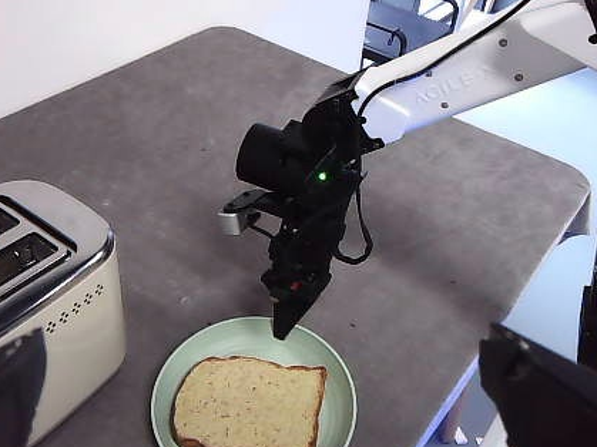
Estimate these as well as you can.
Euclidean the surface at column 450, row 94–the toaster seen at column 73, row 318:
37.4 cm
the surface at column 442, row 88 distance to camera:
56.0 cm
the surface at column 214, row 197 observed depth:
89.4 cm
the toaster seen at column 73, row 318 depth:
54.1 cm
the bread seen at column 250, row 409 depth estimate:
62.6 cm
camera range to the surface at column 96, row 386:
62.6 cm
the surface at column 211, row 128 vs the plate seen at column 167, row 422 farther:
the surface at column 211, row 128
more distant: the surface at column 450, row 94 or the surface at column 46, row 2:
the surface at column 46, row 2
